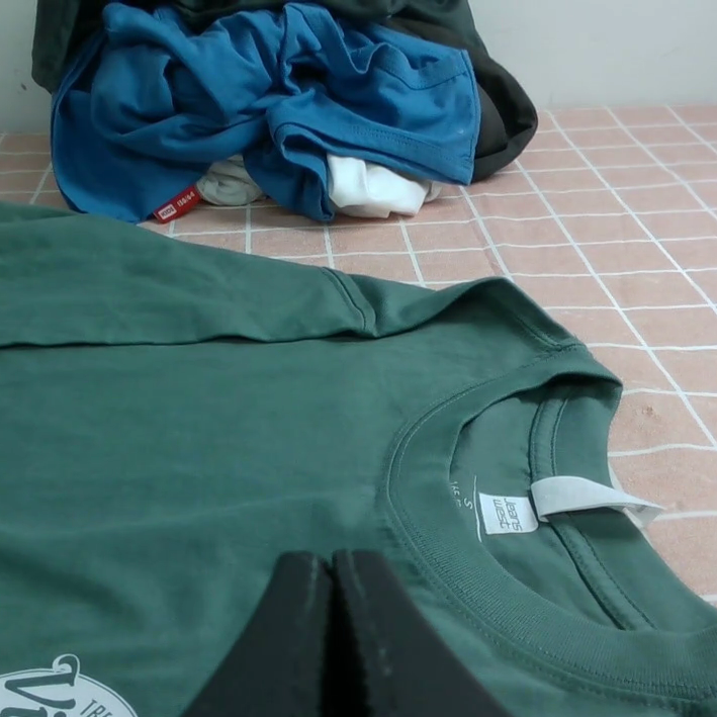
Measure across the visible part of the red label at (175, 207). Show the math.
Actual size ≈ 3.3 cm
Opposite edges: (157, 220), (199, 192)
Apparent size = √((199 - 157)² + (220 - 192)²) = 50 px
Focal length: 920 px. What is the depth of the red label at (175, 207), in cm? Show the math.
Distance = focal length · actual size / apparent size = 920 · 3.3 / 50 = 60.7 cm
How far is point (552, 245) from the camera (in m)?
0.540
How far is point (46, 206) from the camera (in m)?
0.577
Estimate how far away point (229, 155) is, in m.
0.568
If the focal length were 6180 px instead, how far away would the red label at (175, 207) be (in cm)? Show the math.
Distance = focal length · actual size / apparent size = 6180 · 3.3 / 50 = 407.9 cm
